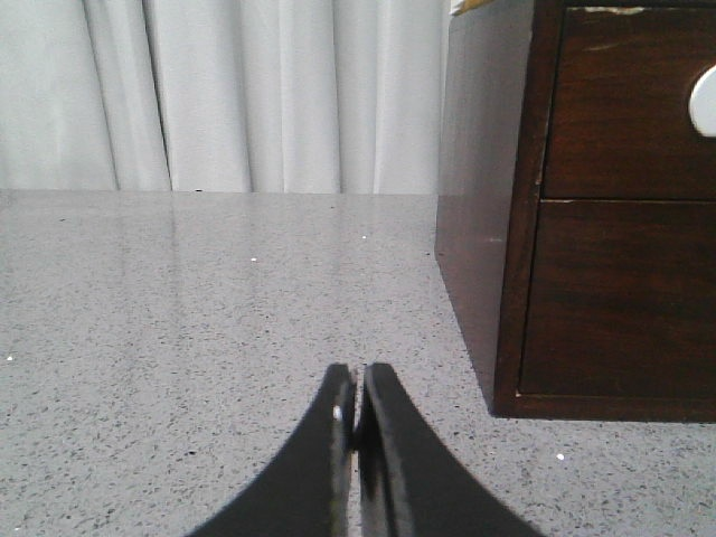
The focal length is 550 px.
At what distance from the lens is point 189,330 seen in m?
0.377

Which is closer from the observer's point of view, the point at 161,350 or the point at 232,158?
the point at 161,350

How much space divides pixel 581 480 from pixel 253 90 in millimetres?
613

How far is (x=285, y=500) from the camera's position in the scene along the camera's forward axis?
67 mm

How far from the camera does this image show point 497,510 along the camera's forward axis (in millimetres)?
66

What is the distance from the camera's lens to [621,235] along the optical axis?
25.3cm

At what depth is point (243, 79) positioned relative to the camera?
0.717 m

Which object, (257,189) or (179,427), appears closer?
(179,427)

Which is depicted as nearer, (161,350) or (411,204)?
(161,350)

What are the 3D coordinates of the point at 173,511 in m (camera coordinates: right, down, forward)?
(-0.075, 0.109, 0.227)

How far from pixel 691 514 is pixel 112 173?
738mm

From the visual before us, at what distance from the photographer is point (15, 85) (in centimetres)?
71.8

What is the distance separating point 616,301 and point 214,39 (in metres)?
0.591

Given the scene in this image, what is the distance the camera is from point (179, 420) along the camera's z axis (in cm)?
28.4

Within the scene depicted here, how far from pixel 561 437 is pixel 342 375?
20.9cm

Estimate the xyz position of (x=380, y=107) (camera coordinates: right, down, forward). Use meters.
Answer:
(0.029, -0.179, 0.717)

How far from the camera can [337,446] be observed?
0.081m
